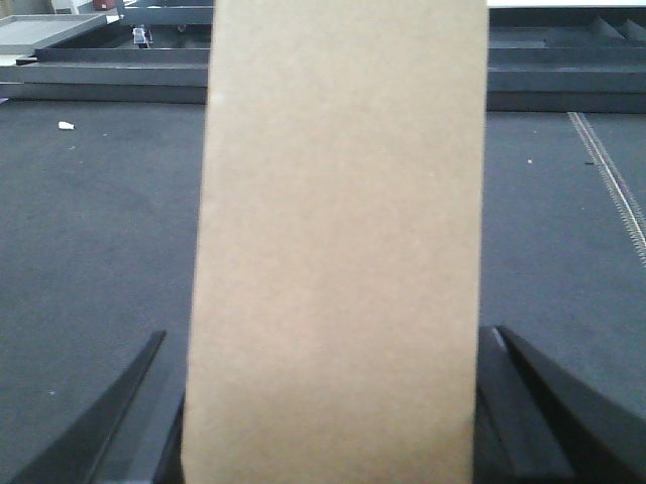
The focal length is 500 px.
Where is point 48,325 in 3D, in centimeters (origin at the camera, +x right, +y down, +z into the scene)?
(-30.4, 11.1, 55.9)

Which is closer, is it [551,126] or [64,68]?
[551,126]

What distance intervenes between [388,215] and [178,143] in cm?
91.8

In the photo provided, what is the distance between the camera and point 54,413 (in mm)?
459

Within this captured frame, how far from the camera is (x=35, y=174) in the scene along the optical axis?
0.89m

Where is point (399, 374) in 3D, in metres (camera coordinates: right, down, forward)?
(0.014, 0.027, 0.089)

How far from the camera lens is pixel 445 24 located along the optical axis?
9.3 centimetres

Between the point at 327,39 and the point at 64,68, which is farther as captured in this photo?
the point at 64,68

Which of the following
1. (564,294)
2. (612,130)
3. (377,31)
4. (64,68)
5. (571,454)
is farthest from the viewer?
(64,68)

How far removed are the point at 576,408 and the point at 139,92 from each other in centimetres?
121.8

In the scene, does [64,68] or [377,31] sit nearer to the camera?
[377,31]

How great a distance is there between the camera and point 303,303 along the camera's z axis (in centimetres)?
9.0

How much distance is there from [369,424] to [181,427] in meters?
0.03

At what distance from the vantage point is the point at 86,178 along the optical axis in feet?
2.81

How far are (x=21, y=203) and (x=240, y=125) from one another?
0.85 metres

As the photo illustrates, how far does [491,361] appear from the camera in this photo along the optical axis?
9.5 centimetres

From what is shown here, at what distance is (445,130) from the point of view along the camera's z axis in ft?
0.30

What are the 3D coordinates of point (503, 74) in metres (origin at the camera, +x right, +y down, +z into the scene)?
(0.338, -0.283, 0.937)

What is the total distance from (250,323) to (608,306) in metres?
0.56

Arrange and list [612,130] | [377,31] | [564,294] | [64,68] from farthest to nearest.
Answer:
[64,68]
[612,130]
[564,294]
[377,31]

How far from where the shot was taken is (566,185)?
0.74 m

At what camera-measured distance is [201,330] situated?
0.297ft
